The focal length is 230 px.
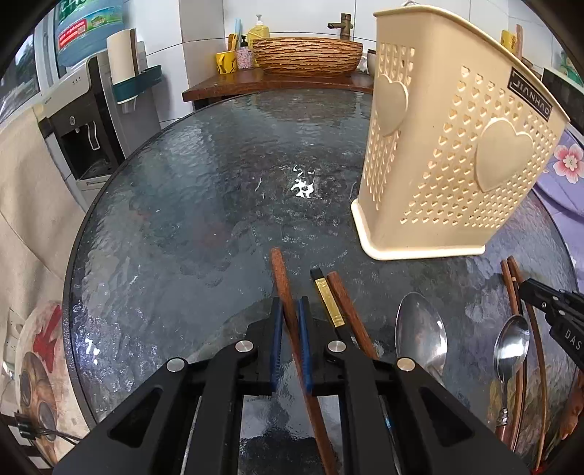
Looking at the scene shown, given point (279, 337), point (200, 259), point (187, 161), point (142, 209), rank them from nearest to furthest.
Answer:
1. point (279, 337)
2. point (200, 259)
3. point (142, 209)
4. point (187, 161)

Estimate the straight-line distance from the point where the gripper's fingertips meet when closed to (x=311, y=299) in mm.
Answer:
15

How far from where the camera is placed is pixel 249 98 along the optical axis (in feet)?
1.312

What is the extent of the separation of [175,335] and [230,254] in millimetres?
71

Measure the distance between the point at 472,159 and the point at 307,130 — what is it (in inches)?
9.68

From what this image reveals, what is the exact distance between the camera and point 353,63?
1.737ft

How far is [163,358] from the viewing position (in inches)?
4.32

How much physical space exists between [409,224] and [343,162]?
13.4 cm

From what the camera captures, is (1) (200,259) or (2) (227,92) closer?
(1) (200,259)

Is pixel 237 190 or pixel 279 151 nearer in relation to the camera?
pixel 237 190

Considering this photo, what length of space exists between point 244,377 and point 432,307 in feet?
0.420

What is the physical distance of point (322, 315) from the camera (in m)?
0.131

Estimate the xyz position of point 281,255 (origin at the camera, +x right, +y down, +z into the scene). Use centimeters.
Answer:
(-0.7, 0.7, 15.7)

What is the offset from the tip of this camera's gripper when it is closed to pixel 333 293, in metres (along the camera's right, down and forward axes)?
(0.026, -0.005, 0.004)

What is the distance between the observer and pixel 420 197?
108mm

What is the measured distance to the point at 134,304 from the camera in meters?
0.131

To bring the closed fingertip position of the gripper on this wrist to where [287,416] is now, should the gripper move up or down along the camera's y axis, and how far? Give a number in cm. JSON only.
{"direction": "down", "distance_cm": 5.6}

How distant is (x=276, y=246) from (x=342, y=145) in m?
0.176

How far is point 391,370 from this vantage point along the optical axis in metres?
0.065

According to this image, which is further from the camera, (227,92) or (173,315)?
(227,92)

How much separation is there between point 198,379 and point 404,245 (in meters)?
0.147

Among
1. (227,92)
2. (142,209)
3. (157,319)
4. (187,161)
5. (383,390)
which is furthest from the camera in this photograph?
(227,92)

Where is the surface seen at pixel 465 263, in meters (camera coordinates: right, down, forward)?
(0.151, 0.015, 0.151)

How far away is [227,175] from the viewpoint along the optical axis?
219mm

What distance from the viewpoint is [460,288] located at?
0.138 metres

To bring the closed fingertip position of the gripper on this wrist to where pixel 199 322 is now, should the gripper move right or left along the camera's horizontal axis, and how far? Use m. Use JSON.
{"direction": "left", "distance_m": 0.058}

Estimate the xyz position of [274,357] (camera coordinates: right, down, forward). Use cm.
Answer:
(-0.6, 4.1, 7.5)
